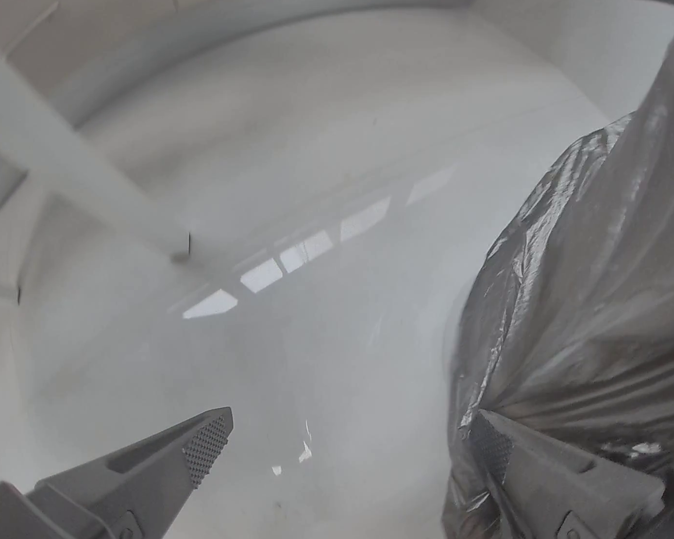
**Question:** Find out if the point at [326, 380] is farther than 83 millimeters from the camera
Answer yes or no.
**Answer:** yes

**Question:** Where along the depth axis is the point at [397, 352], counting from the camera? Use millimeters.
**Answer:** Its depth is about 213 millimeters.

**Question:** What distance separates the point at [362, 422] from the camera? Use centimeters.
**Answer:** The depth is 19.2 centimeters.

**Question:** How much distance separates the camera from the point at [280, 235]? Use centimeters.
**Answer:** I'd estimate 24.7 centimeters.

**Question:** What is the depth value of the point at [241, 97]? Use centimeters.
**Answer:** Estimated at 32.0 centimeters.

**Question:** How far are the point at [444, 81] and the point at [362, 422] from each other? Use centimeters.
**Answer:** Just about 49.8 centimeters.

